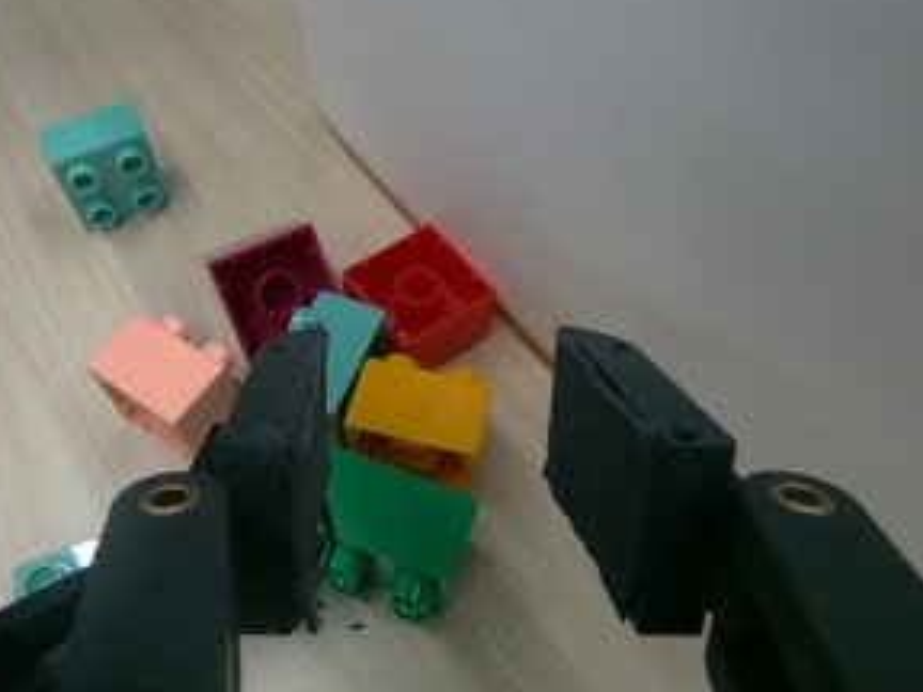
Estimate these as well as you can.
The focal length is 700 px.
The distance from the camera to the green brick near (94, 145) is 0.219 m.
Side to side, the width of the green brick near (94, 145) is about 0.030 m.
